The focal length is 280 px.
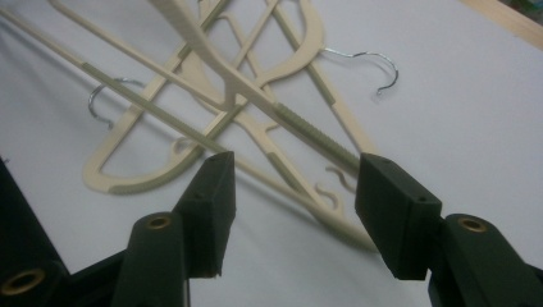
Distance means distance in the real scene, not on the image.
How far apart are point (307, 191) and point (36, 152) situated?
213mm

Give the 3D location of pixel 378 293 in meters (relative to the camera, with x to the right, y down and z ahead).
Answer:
(0.074, 0.096, 0.190)

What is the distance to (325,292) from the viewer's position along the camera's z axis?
18.8 cm

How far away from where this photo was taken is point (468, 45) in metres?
0.317

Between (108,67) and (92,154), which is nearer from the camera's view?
(92,154)

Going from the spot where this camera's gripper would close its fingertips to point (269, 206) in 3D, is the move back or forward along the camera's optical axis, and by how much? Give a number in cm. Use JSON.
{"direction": "forward", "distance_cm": 9.9}

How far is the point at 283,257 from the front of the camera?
196 mm

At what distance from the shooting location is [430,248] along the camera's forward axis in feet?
0.239

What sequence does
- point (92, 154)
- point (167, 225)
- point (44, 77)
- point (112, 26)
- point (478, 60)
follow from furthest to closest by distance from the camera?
point (478, 60), point (112, 26), point (44, 77), point (92, 154), point (167, 225)

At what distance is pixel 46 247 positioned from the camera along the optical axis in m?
0.185

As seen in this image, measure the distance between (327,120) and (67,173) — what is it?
21.4 cm

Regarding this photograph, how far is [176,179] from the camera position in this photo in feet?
0.702

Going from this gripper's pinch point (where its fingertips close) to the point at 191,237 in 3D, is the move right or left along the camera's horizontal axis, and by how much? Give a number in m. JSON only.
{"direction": "left", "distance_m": 0.030}

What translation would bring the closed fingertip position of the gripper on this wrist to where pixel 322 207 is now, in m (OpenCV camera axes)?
(0.030, 0.035, 0.099)

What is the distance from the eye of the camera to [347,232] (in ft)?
0.666

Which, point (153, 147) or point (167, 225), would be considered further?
point (153, 147)

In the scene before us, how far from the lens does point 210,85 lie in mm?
258

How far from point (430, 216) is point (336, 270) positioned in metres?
0.140

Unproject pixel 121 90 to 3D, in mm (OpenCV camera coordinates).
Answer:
(-134, -57, 247)

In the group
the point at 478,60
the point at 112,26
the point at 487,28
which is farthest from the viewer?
the point at 487,28

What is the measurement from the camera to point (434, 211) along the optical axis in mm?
71

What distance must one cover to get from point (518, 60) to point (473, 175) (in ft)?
0.584

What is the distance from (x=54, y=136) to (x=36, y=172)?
0.103ft

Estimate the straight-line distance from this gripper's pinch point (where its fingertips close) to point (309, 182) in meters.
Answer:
0.114

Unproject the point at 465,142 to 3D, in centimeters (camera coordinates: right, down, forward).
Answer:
(18.0, -1.0, 25.5)

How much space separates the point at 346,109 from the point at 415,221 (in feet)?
0.648

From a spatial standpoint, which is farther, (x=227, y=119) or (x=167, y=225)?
(x=227, y=119)
